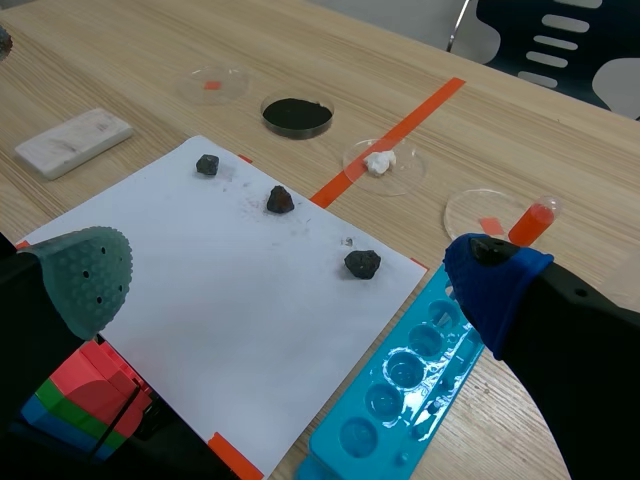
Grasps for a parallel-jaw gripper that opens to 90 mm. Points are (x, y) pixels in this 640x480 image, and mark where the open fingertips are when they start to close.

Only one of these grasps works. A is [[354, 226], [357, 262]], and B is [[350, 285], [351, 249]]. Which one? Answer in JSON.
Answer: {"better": "B", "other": "finger_hits_object"}

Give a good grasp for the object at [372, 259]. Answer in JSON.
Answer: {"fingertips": [[360, 248], [363, 287]]}

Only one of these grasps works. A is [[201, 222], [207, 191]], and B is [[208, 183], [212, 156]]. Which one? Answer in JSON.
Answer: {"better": "B", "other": "misses"}

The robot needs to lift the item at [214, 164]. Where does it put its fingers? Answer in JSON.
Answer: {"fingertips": [[193, 182], [226, 156]]}

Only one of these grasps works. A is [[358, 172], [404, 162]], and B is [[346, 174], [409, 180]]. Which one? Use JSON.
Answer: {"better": "A", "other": "slips"}

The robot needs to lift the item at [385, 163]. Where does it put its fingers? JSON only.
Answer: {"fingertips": [[366, 145], [399, 187]]}

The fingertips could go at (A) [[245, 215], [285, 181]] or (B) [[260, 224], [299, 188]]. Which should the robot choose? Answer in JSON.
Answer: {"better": "B", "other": "slips"}

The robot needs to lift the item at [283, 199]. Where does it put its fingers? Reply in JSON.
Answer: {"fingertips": [[261, 186], [301, 223]]}

